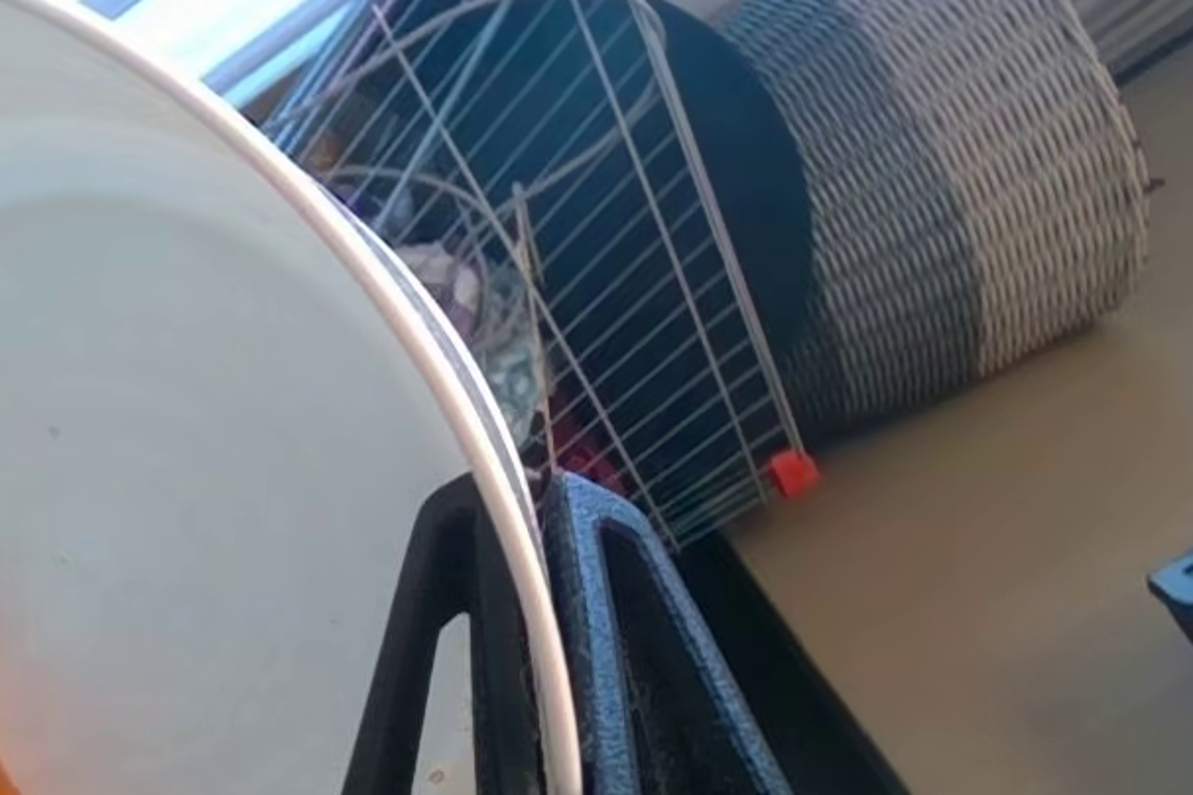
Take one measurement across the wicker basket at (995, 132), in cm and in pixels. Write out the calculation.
True span ≈ 24.3 cm
Opposite edges: (807, 173), (1122, 105)
Apparent span = sqrt((1122 - 807)^2 + (173 - 105)^2) = 322 px
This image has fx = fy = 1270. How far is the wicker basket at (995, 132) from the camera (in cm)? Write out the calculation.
Depth = focal length * true span / apparent span = 1270 * 24.3 / 322 = 95.8 cm
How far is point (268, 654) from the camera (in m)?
0.15
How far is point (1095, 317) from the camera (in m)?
1.06
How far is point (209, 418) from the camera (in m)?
0.14
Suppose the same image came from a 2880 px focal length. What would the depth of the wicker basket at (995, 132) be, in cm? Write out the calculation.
Depth = focal length * true span / apparent span = 2880 * 24.3 / 322 = 217.3 cm
